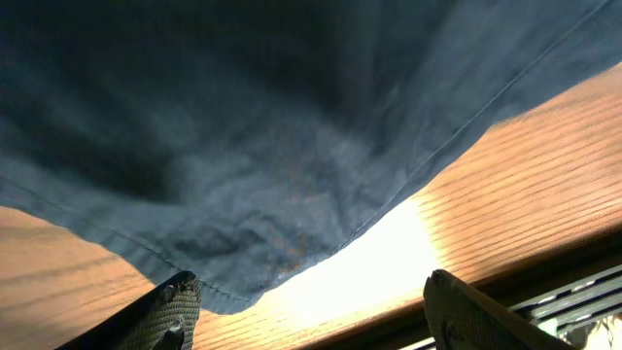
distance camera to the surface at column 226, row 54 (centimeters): 10.8
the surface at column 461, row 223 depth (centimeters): 17.1
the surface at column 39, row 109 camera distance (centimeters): 10.6
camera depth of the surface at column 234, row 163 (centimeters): 12.9
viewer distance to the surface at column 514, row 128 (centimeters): 14.6
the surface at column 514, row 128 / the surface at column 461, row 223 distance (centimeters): 5.6
